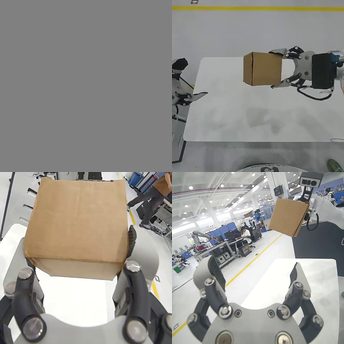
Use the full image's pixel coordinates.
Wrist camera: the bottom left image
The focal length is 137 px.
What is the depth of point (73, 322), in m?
0.574
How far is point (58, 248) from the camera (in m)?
0.100
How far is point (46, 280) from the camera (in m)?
0.627
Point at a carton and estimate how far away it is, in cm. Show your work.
Pixel: (77, 228)
Edges: (27, 227), (128, 230)
Size in the image = √((128 - 27)² + (230 - 227)²) = 101 px
Actual size ≈ 7.9 cm
Depth = focal length · actual size / size in the image = 137 · 7.9 / 101 = 10.7 cm
